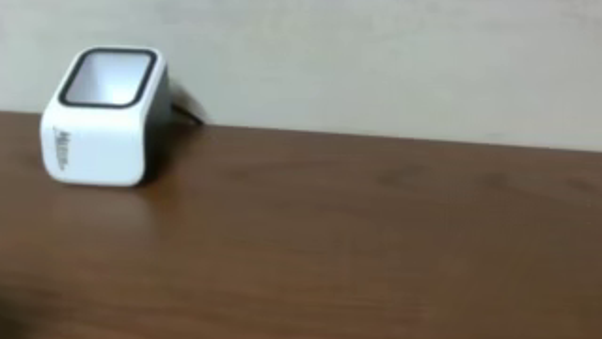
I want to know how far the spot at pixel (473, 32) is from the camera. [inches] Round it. 22 in
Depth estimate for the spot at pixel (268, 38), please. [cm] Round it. 58 cm
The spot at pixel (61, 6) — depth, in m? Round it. 0.60 m
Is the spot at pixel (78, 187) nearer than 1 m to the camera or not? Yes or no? Yes
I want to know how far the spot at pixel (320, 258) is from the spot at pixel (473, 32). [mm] 263 mm
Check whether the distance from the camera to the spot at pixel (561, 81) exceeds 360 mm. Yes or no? Yes
